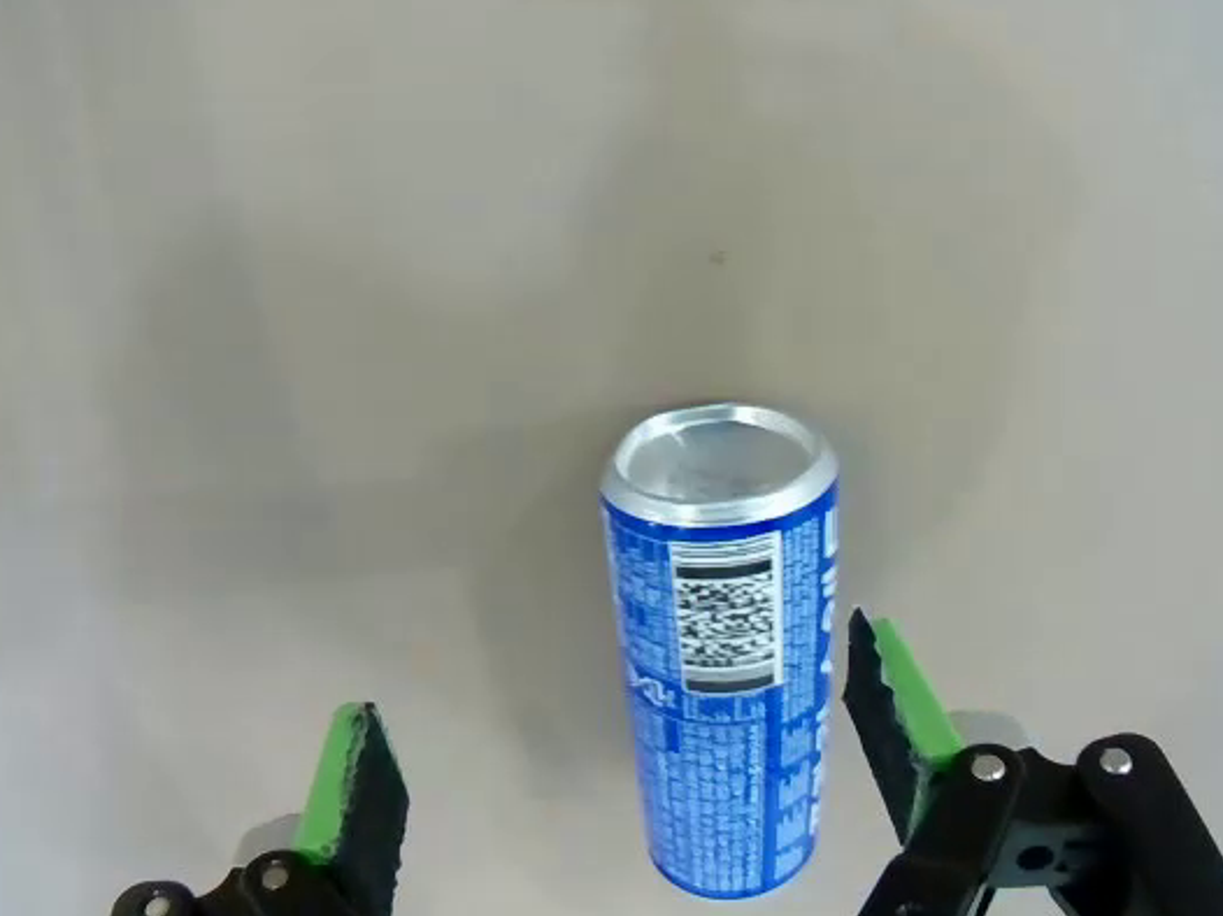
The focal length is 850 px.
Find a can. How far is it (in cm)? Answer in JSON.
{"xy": [724, 489], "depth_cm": 17.0}
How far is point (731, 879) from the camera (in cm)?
20.7
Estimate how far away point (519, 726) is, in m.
0.252
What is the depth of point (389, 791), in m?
0.119
